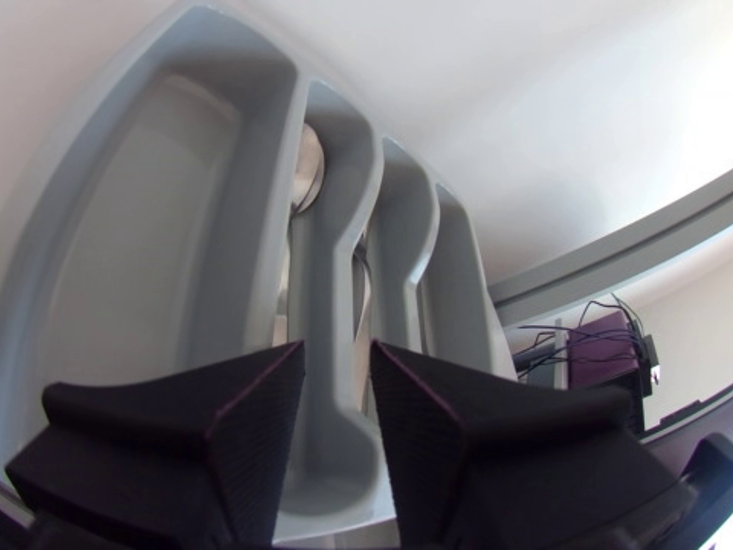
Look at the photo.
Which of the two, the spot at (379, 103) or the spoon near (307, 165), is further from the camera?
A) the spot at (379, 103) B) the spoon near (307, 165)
A) the spot at (379, 103)
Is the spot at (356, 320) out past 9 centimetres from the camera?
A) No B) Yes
B) Yes
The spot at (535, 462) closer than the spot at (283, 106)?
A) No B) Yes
B) Yes
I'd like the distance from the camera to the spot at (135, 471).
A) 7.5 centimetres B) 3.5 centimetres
B) 3.5 centimetres
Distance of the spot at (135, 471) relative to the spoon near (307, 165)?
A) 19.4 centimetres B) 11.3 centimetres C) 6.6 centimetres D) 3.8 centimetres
A) 19.4 centimetres
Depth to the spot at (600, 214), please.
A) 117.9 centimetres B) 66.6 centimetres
B) 66.6 centimetres
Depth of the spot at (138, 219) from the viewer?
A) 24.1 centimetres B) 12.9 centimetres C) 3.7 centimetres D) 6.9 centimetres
B) 12.9 centimetres
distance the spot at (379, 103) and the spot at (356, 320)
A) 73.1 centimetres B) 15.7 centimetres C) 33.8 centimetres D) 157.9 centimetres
C) 33.8 centimetres
